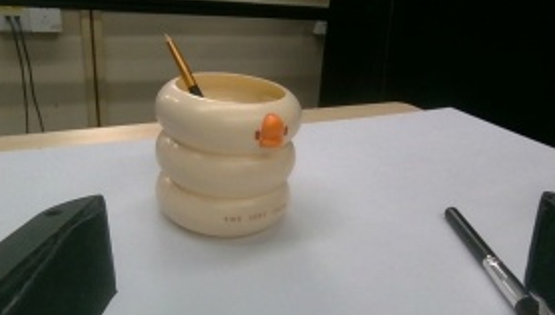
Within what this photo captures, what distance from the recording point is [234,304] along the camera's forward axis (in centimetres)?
24.7

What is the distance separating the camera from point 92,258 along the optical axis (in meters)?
0.076

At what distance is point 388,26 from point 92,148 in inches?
52.34

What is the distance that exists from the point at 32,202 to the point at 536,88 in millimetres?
1209

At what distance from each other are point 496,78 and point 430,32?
283 millimetres

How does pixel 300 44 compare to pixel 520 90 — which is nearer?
pixel 520 90

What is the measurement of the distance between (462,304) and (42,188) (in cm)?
31.8

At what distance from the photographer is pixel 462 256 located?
0.322 meters

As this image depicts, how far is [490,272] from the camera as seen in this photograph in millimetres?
299

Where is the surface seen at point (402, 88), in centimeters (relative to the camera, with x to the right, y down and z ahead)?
(44.1, -24.2, 154.3)

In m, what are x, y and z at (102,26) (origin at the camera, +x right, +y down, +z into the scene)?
(-0.560, -0.418, 1.399)

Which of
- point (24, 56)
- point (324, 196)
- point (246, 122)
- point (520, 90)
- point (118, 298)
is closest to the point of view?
point (118, 298)

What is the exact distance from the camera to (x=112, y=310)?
23.1cm

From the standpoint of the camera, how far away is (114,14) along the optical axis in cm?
140.4

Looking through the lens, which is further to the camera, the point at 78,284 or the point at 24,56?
the point at 24,56

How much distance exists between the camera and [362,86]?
1.600 metres

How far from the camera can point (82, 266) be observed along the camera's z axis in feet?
0.238

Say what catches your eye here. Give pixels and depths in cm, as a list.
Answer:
- cup (226, 156): 28.0 cm
- brush (490, 266): 30.1 cm
